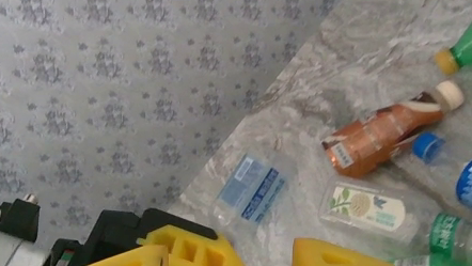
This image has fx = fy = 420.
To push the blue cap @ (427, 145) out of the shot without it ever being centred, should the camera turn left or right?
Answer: Left
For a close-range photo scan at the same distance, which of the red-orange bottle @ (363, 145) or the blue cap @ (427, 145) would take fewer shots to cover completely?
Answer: The blue cap
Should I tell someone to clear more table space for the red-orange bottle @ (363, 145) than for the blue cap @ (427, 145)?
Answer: Yes
